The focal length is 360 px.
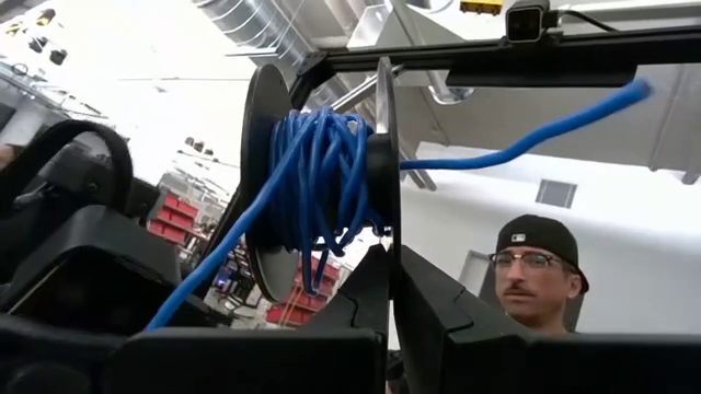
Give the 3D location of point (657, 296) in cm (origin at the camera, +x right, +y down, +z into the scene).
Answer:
(225.2, 71.0, 258.7)

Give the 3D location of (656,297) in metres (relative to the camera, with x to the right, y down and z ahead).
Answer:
(2.245, 0.718, 2.588)

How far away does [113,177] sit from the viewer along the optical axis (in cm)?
18.8

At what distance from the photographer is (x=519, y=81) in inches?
19.76

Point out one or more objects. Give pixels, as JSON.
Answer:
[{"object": "blue cord", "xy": [323, 187]}]

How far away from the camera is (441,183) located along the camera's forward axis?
375.1cm

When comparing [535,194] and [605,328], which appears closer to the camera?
[605,328]

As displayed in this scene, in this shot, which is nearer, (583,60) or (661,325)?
(583,60)

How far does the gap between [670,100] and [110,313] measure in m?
3.220

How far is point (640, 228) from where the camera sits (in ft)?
9.098

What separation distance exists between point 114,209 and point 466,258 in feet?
11.388

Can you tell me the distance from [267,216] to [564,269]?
81.7 cm

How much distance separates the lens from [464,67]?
55.2 centimetres

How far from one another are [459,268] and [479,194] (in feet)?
2.507

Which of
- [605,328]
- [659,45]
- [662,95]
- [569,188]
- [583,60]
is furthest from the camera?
[569,188]

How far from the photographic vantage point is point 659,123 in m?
2.509

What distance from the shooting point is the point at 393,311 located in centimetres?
9.2

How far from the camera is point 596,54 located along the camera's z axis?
1.431ft
